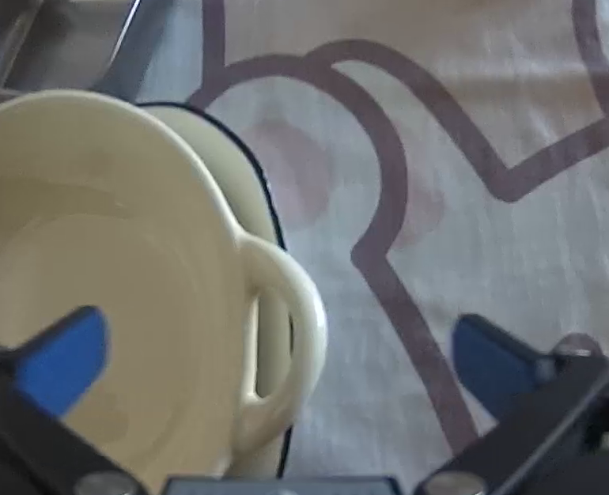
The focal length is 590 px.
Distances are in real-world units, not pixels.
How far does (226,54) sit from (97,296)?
13.0 cm

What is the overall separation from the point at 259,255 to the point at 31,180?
10.9 centimetres

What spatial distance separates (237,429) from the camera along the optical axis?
0.509ft

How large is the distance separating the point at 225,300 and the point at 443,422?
0.300ft

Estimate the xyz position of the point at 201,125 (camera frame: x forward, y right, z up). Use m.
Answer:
(0.204, -0.037, 0.043)

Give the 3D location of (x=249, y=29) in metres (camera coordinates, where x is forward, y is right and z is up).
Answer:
(0.266, -0.026, 0.103)

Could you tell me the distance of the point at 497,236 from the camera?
215mm

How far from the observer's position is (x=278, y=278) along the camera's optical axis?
0.521 ft

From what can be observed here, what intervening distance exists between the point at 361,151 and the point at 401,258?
0.05 meters

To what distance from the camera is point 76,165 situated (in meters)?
0.21

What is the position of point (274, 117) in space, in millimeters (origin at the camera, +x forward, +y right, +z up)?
(250, -13, 56)

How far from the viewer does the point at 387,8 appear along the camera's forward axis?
0.25m

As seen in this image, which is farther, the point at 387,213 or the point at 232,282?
the point at 387,213

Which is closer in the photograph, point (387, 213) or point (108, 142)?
point (108, 142)

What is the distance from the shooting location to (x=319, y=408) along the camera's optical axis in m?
0.21

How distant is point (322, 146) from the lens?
241 mm

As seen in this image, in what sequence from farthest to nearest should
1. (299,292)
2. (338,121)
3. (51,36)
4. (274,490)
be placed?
1. (51,36)
2. (338,121)
3. (299,292)
4. (274,490)

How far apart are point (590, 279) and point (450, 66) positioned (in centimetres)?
10.6

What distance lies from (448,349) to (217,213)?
98 mm

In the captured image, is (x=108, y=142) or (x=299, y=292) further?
(x=108, y=142)

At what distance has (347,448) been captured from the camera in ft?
0.68

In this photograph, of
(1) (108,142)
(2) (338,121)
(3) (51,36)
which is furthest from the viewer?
(3) (51,36)

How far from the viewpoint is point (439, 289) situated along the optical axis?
215 millimetres
